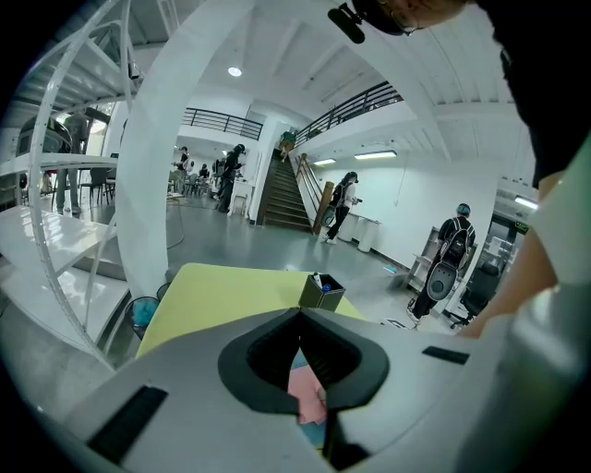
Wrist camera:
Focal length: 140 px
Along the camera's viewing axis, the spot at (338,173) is fourteen feet out.
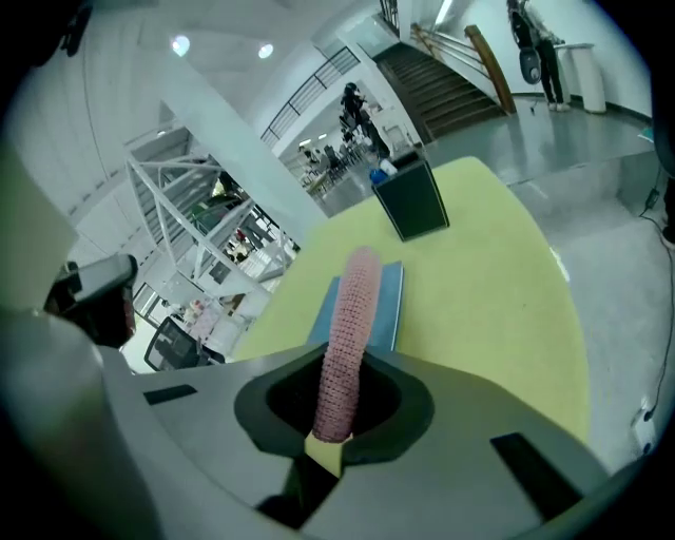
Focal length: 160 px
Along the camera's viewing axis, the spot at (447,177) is one foot out.
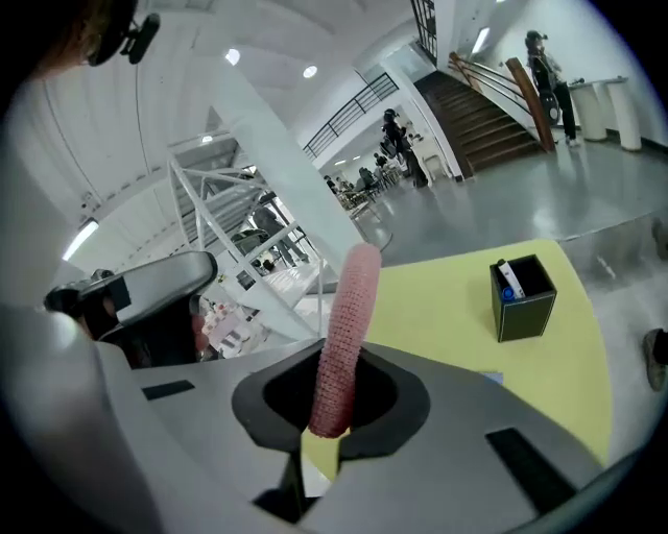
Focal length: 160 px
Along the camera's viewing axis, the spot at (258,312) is eleven feet out.
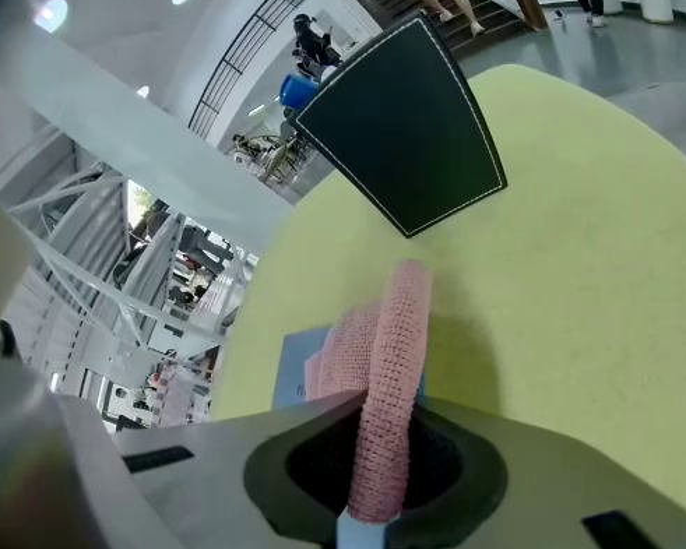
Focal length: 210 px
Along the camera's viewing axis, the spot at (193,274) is sixteen feet out.
